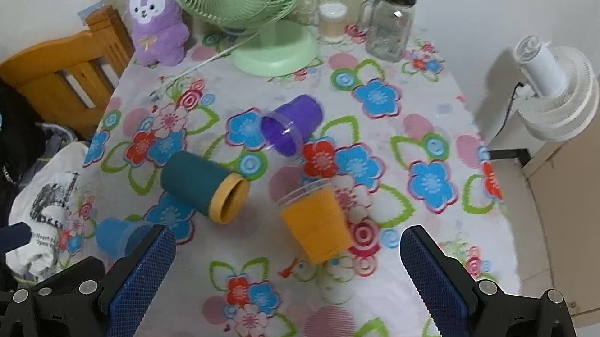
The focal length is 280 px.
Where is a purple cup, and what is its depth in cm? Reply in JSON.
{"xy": [288, 127], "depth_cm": 34.1}
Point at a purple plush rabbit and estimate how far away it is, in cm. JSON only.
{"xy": [160, 35], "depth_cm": 48.3}
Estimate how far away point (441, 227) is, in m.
0.321
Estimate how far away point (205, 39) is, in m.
0.585
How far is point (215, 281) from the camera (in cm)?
30.9
